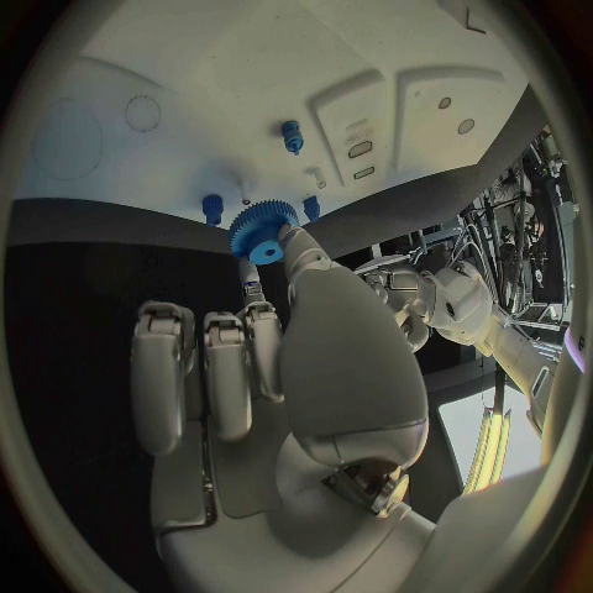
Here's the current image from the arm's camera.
**Quick one: depth of the spot at pixel (293,131)?**
0.098 metres

**Which is further off, the spot at pixel (282,168) or the spot at pixel (231,209)?**
the spot at pixel (231,209)

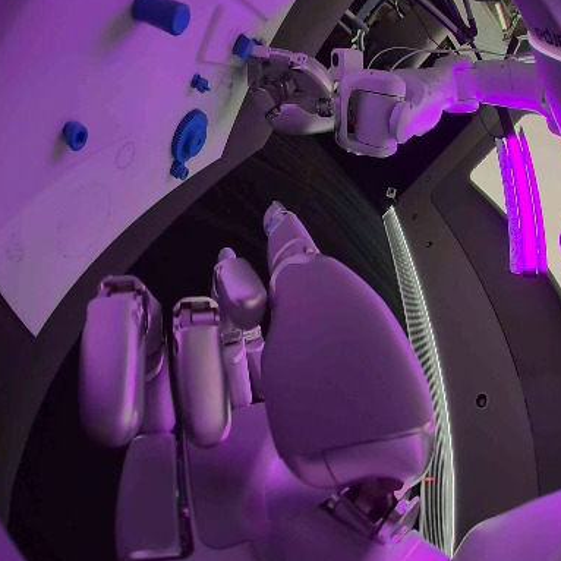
**Quick one: depth of the spot at pixel (400,235)?**
2.146 metres

**Which is further off, the spot at pixel (426,192) or the spot at pixel (383,208)?**
the spot at pixel (383,208)

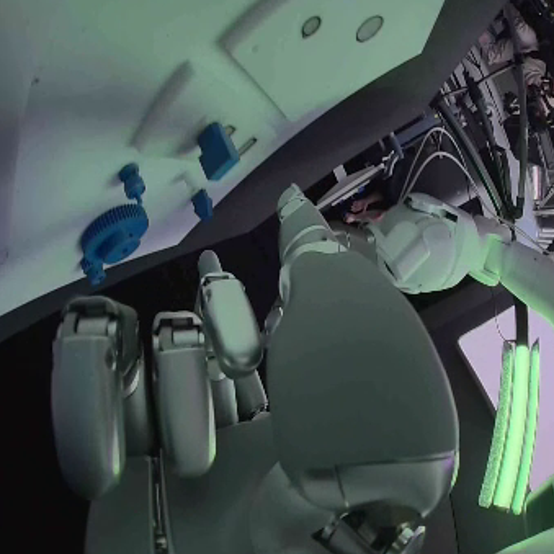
**Quick one: depth of the spot at pixel (92,259)?**
0.147 metres

**Which is further off, the spot at pixel (241,59) or the spot at pixel (420,80)?**
the spot at pixel (420,80)

